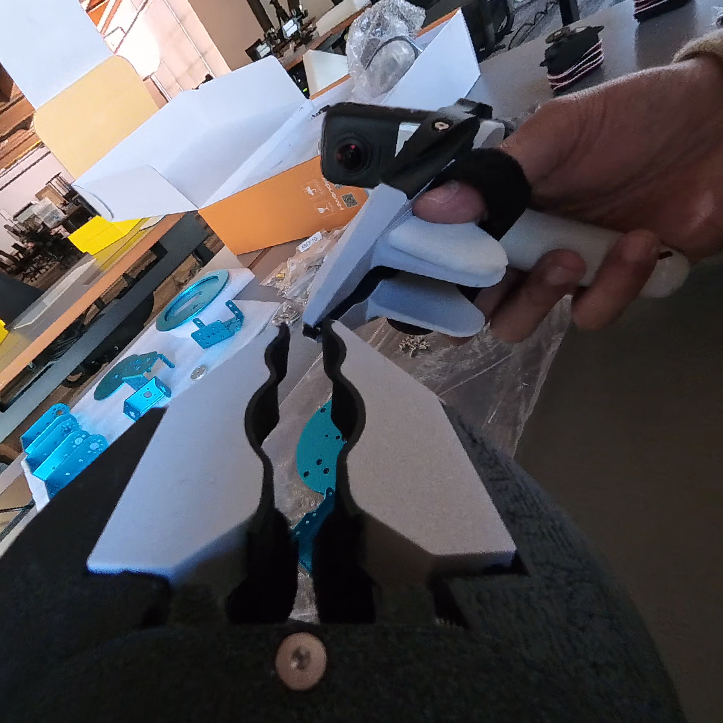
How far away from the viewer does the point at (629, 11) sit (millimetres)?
508

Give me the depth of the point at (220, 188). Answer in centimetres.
62.9

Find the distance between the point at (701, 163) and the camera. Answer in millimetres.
186

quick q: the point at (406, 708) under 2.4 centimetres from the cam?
no

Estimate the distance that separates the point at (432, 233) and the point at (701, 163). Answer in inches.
4.4

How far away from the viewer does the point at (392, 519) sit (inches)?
2.8

